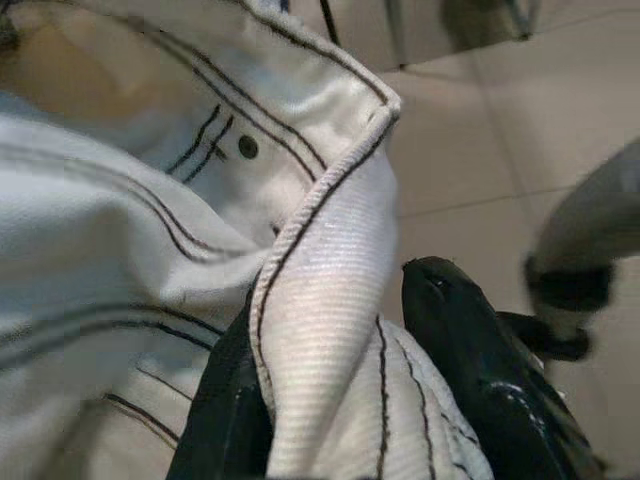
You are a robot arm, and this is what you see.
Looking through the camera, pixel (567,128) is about 0.885 metres away.
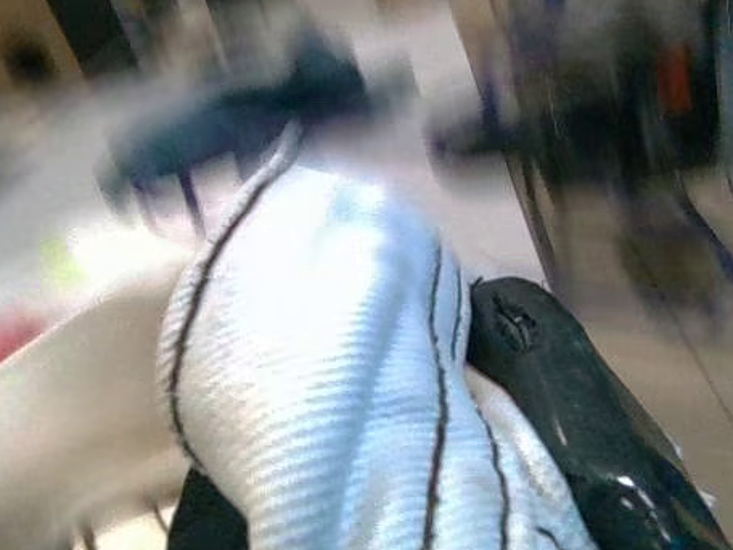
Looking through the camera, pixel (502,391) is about 0.070 metres away.
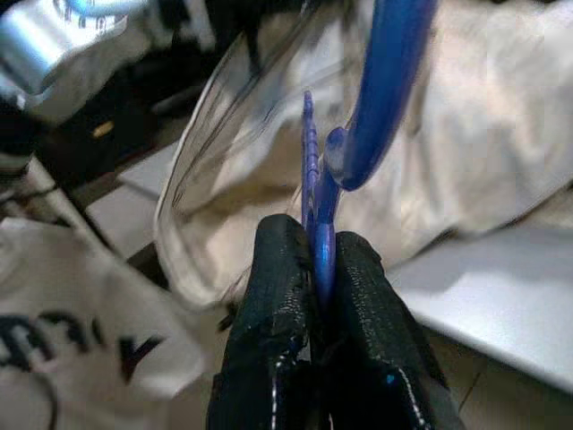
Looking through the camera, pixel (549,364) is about 0.210 metres away.
